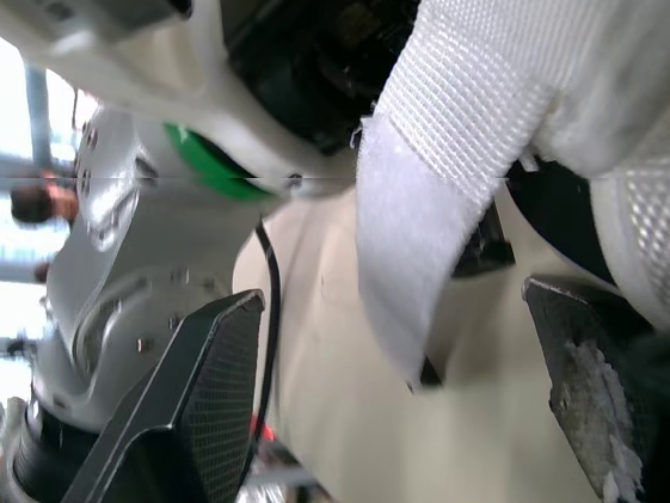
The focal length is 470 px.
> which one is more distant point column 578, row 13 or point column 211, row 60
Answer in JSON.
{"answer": "point column 211, row 60"}
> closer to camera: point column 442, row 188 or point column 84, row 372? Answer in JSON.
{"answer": "point column 442, row 188"}
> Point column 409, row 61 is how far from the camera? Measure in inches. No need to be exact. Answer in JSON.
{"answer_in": 3}
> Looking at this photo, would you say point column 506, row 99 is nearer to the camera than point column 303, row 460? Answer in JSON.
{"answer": true}
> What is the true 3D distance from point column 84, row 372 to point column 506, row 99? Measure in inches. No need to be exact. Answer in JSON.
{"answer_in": 6}
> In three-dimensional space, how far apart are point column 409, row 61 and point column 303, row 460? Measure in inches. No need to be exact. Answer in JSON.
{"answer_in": 7}
